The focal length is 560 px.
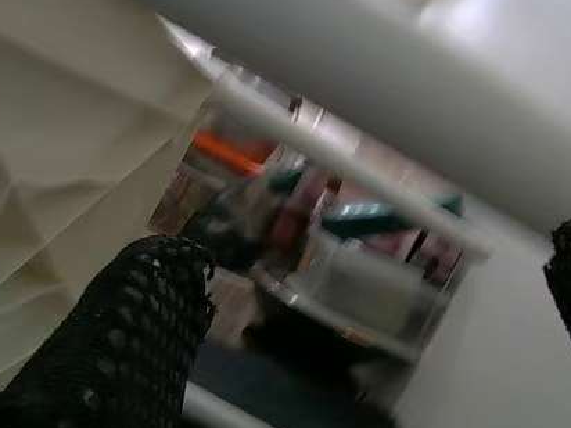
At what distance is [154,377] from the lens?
0.074m

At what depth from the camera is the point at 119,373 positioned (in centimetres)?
6.7

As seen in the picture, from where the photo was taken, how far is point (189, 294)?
0.088 m

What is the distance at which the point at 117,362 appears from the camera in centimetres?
6.7

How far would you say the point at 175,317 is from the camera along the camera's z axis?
8.2 cm

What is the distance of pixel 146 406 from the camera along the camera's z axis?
71 millimetres

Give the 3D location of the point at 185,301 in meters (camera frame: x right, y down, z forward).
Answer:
(-0.015, 0.013, 0.086)

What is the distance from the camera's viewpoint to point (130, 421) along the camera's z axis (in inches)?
2.64

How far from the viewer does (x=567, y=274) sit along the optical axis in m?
0.087

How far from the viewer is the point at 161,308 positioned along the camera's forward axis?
79mm

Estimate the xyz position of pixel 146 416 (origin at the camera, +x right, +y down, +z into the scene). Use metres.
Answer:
(-0.017, 0.025, 0.071)

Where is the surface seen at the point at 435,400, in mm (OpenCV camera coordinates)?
(237, 295, 858)
